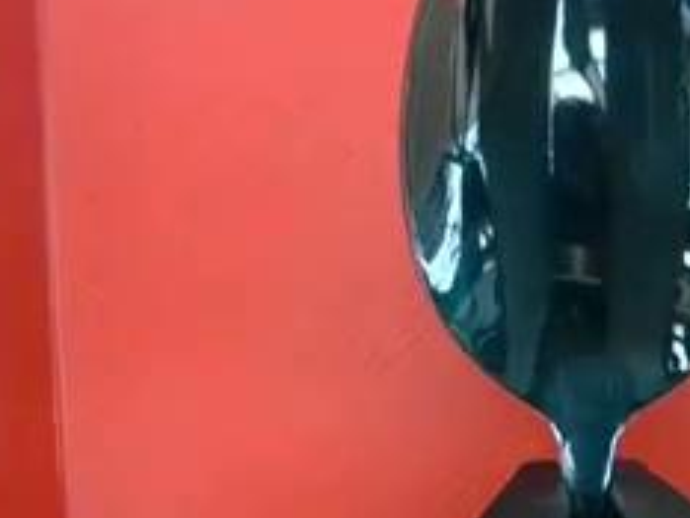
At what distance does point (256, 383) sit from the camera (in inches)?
5.04

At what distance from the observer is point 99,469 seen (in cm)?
13.0

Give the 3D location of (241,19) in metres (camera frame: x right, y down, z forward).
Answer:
(-0.013, -0.032, 0.135)

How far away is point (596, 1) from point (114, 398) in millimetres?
80

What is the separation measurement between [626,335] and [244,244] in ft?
0.187

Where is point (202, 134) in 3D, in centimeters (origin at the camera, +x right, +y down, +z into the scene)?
(-1.8, -1.6, 13.4)

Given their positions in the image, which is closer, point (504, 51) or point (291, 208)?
point (504, 51)

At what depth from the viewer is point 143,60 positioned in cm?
13.7

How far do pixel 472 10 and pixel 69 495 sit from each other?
0.081 m

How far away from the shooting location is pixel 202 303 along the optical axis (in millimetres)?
131

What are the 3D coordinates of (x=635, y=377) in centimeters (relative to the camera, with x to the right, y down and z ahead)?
(2.9, 1.2, 9.2)

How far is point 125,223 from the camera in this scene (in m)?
0.134

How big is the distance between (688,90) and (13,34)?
9.2cm

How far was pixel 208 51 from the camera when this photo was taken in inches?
5.32

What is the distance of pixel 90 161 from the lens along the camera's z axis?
0.136 meters

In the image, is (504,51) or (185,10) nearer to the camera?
(504,51)

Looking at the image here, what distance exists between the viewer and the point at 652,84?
90mm

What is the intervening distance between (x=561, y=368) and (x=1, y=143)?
0.268 ft

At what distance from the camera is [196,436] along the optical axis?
129 mm

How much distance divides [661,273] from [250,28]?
69 mm

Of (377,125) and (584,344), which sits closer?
(584,344)
